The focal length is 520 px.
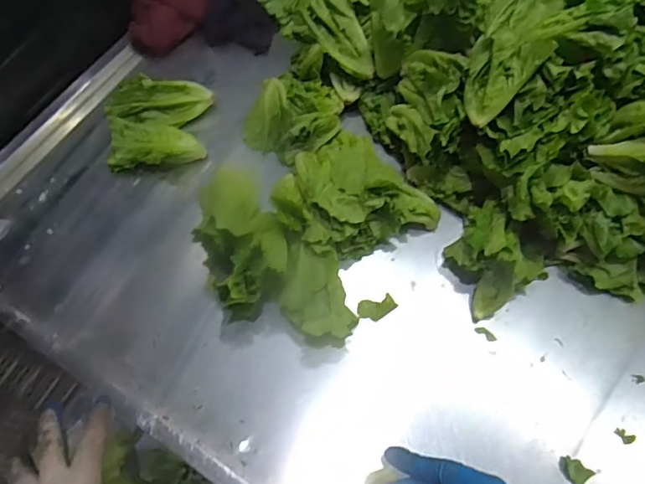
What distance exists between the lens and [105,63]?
29.47 inches

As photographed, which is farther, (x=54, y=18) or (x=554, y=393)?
(x=54, y=18)

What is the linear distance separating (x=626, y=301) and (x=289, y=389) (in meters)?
0.39

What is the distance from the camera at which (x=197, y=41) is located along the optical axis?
77.5cm

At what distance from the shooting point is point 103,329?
1.969ft

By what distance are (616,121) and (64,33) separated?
2.319 feet

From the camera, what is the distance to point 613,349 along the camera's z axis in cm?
56.4

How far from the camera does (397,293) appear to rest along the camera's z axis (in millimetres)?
595

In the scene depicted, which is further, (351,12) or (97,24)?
(97,24)

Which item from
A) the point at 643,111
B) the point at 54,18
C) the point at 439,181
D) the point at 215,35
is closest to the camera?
the point at 643,111

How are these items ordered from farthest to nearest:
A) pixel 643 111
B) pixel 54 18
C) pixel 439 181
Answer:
pixel 54 18 > pixel 439 181 > pixel 643 111

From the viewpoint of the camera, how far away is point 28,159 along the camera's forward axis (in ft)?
2.26

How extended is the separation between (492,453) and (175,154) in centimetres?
50.1

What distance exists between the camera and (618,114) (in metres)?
0.56

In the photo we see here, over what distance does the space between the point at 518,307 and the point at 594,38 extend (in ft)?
0.94

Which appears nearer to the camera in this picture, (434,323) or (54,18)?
(434,323)

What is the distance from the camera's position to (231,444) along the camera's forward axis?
53.4 cm

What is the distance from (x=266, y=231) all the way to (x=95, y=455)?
264mm

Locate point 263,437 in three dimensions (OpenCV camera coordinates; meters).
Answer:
(-0.061, 0.203, 0.542)

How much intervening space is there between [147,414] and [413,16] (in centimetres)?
51.5

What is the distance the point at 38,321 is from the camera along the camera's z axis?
598 mm

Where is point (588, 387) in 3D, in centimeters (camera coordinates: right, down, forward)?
(28.0, 15.3, 54.9)

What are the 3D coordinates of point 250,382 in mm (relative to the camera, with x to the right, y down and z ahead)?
(-79, 153, 571)
